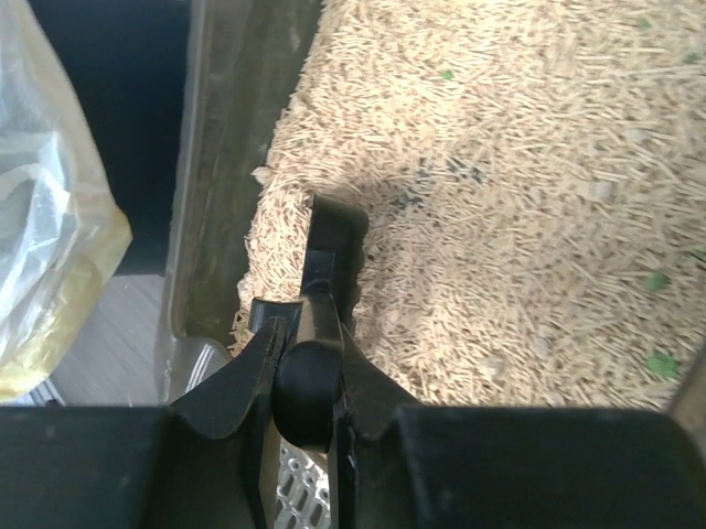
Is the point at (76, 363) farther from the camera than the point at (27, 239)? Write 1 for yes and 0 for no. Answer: 1
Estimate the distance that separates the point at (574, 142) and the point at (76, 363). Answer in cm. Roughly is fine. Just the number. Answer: 59
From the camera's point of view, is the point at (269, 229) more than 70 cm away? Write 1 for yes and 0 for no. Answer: 0
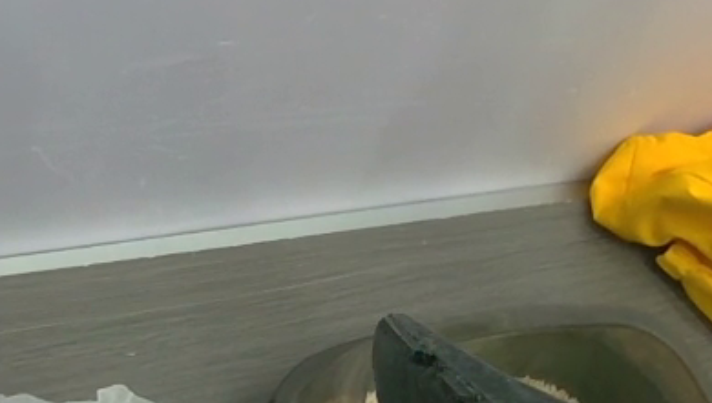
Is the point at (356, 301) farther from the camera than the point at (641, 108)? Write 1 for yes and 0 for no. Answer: 0
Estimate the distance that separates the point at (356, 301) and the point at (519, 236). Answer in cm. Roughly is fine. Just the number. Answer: 16
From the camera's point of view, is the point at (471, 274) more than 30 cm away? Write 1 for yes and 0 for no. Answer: 1
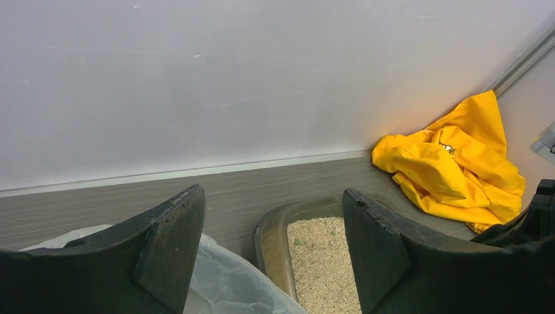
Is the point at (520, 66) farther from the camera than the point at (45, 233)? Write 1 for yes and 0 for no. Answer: 1
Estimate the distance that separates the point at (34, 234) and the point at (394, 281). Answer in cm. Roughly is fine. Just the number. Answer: 49
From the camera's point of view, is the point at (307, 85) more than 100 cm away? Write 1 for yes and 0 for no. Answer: 0
